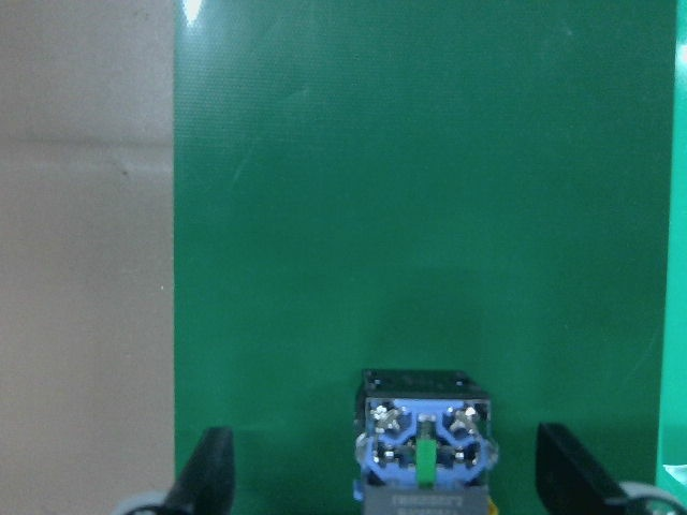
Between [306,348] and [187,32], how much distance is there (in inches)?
3.89

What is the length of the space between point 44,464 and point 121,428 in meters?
0.04

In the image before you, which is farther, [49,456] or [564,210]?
[49,456]

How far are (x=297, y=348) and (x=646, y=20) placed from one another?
0.466ft

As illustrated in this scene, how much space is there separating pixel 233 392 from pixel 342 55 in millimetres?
106

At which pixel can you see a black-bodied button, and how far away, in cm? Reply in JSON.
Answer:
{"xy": [424, 440], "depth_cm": 13.3}

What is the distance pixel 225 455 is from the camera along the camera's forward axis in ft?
0.45

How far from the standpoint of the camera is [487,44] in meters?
0.15

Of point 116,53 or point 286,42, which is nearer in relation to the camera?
point 286,42

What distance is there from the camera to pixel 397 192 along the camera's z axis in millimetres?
148

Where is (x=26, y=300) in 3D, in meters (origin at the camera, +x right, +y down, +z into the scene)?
(-0.145, 0.021, 0.221)

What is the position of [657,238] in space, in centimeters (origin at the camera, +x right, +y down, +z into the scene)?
(9.3, -0.5, 14.9)

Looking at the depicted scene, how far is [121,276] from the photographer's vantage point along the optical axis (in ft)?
0.72

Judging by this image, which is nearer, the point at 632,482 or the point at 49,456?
the point at 632,482

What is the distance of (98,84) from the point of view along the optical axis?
0.710ft

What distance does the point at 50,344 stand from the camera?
0.22m

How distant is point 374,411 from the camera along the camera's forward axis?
0.14 m

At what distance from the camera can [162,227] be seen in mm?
220
